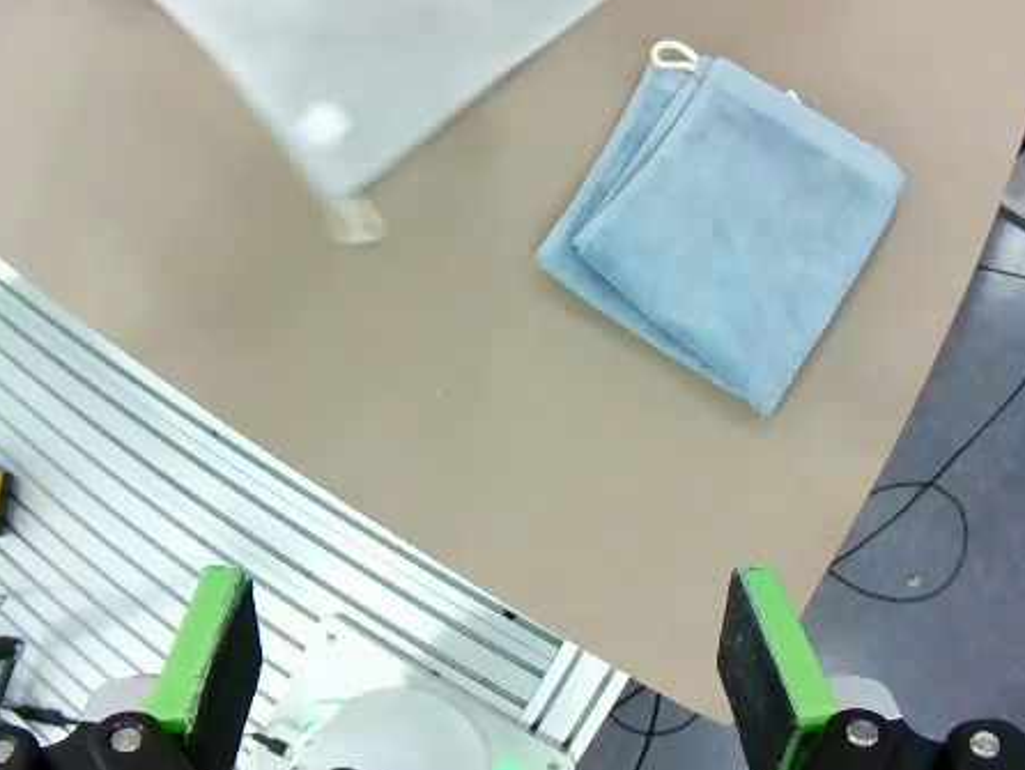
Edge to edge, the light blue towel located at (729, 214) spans 17.6 cm.
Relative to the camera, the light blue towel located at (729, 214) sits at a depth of 50.2 cm.
